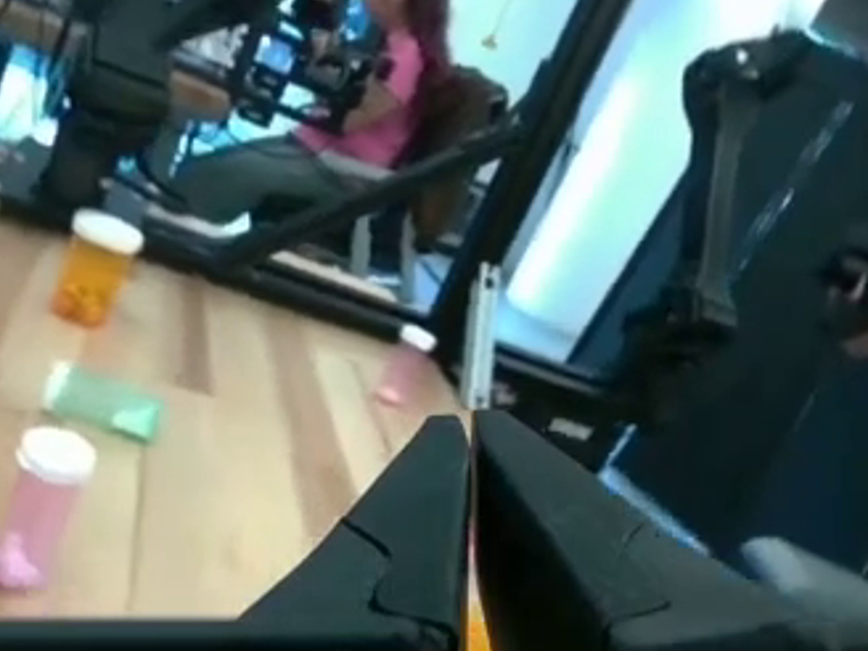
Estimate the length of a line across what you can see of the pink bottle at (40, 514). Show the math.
Actual size ~ 6.6 cm
Edge pixels: (21, 590), (63, 428)
Apparent size = sqrt((63 - 21)**2 + (590 - 428)**2) = 167 px
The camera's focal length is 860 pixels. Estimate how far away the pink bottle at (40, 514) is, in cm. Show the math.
Depth = focal length * actual size / apparent size = 860 * 6.6 / 167 = 34.0 cm
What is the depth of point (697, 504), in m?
2.96
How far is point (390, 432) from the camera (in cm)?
63.5
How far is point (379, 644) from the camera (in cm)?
3.5
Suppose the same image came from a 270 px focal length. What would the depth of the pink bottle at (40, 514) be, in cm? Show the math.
Depth = focal length * actual size / apparent size = 270 * 6.6 / 167 = 10.7 cm
